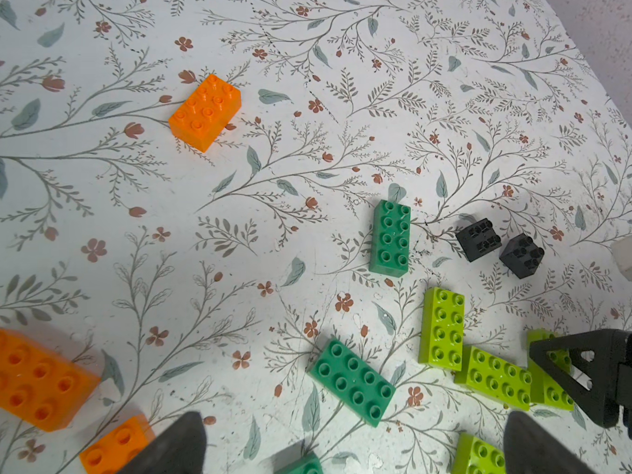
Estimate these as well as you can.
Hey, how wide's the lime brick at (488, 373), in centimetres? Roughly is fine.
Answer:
3 cm
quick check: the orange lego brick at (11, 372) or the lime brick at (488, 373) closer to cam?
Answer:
the orange lego brick
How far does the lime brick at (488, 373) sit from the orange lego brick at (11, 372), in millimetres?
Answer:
336 mm
